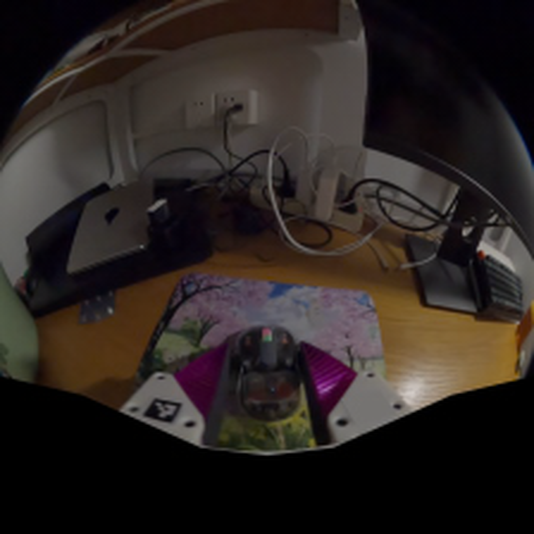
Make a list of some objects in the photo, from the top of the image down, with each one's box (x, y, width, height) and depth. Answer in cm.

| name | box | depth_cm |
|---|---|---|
| white wall socket | [215, 91, 45, 35] | 34.7 |
| white wall socket | [186, 95, 29, 34] | 36.4 |
| white cable | [298, 129, 41, 66] | 32.9 |
| silver laptop | [67, 181, 86, 93] | 28.8 |
| white power strip | [250, 181, 115, 53] | 37.3 |
| cherry blossom mouse pad | [138, 274, 248, 107] | 23.9 |

